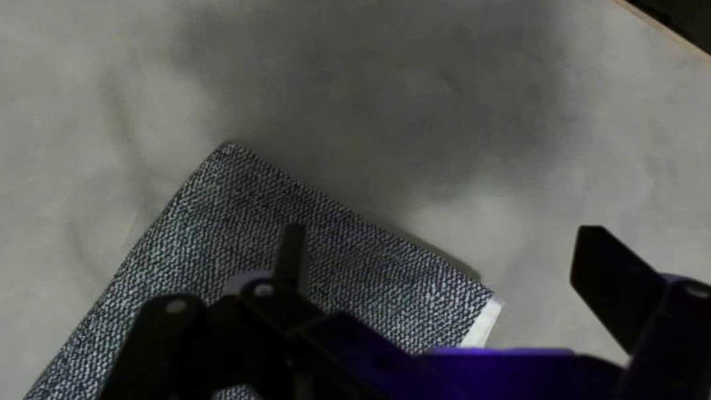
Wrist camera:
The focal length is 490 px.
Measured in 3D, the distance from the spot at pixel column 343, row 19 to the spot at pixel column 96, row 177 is 20 cm.
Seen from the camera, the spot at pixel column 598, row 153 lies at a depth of 38 cm.
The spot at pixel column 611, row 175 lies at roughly 38 cm from the camera.
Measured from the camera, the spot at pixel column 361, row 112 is 35 cm away.
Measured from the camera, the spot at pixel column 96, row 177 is 31 cm away.
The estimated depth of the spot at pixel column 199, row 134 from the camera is 33 cm.
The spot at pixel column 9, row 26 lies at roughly 32 cm from the camera.
